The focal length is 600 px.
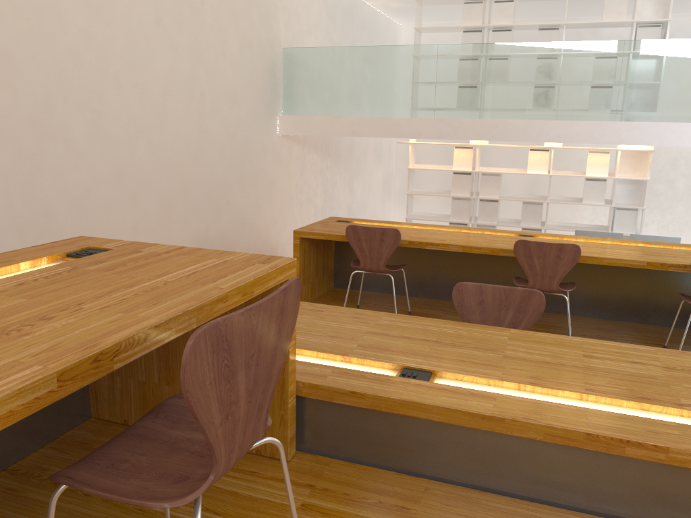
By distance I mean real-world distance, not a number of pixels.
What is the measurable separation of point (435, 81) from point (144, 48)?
3.09 m

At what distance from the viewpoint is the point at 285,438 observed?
5.74 feet

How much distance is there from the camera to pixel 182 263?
1578mm

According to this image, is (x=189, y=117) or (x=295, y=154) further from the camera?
(x=295, y=154)

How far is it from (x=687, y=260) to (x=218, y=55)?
172 inches

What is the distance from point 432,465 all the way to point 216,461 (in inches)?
35.1

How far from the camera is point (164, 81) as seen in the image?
198 inches

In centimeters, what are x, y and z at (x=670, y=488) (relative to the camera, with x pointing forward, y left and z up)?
(149, -81, -57)

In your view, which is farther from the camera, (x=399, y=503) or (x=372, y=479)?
(x=372, y=479)

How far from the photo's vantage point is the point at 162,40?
4.94m

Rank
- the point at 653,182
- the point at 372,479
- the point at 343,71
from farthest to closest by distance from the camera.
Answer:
the point at 653,182 → the point at 343,71 → the point at 372,479

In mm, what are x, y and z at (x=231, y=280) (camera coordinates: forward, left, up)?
(1418, 271, -50)

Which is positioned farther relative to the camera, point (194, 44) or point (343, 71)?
point (343, 71)

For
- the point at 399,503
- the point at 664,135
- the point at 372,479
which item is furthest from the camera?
the point at 664,135

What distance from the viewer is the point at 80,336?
1.02 m

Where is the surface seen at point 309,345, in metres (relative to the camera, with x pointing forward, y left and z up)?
(2.06, 0.12, -0.30)

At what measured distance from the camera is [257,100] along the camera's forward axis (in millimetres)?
6534

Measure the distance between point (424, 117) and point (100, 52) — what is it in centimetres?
347

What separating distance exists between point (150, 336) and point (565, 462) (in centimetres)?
111

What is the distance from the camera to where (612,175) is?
727 cm

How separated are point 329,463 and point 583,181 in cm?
1043

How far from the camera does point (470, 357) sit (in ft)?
6.54

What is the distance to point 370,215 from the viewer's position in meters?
10.9
